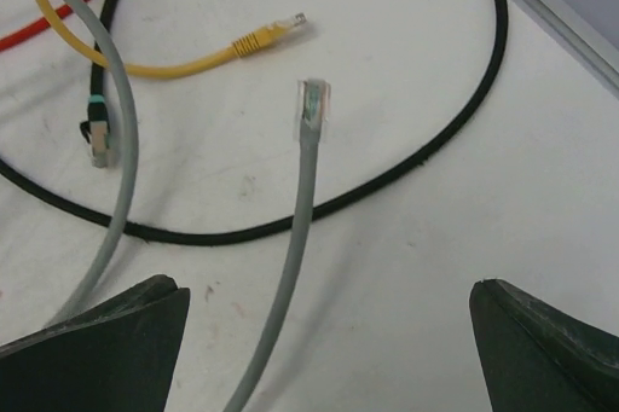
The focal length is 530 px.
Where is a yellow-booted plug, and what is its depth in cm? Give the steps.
Position in the image: (253, 42)
Edges: (234, 52), (305, 16)
Apparent size = sqrt((305 - 234)**2 + (52 - 16)**2) = 80 px
Real size ~ 4.3 cm
Distance = focal length * real size / apparent size = 530 * 4.3 / 80 = 28.5 cm
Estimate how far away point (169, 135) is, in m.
0.280
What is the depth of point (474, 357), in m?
0.219
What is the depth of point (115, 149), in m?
0.280
